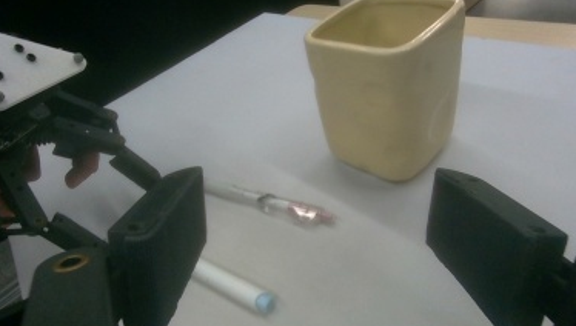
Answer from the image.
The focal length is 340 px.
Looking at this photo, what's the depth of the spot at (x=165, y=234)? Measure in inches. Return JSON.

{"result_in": 2.8}

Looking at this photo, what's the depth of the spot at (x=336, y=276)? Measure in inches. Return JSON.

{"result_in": 8.5}

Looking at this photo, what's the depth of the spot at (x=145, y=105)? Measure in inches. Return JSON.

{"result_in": 18.3}

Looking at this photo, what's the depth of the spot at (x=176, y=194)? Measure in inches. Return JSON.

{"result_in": 3.2}

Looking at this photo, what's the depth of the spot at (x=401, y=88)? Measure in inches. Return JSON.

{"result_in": 7.7}

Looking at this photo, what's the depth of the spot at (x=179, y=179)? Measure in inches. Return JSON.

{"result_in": 3.5}

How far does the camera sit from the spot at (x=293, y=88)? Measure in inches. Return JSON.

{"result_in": 15.8}

